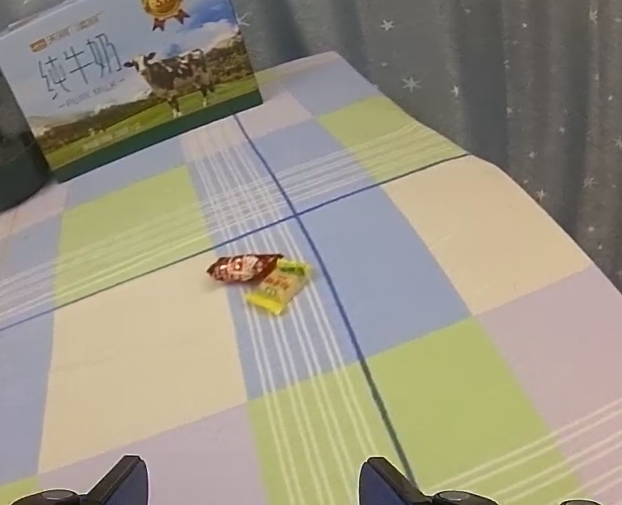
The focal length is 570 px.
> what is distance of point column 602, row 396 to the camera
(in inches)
11.3 in
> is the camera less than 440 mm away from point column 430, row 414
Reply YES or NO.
YES
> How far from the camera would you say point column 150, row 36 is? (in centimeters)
62.8 cm
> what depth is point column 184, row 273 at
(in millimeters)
462 mm
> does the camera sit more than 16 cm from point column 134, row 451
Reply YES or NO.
YES
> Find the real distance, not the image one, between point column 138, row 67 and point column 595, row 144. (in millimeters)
943 mm
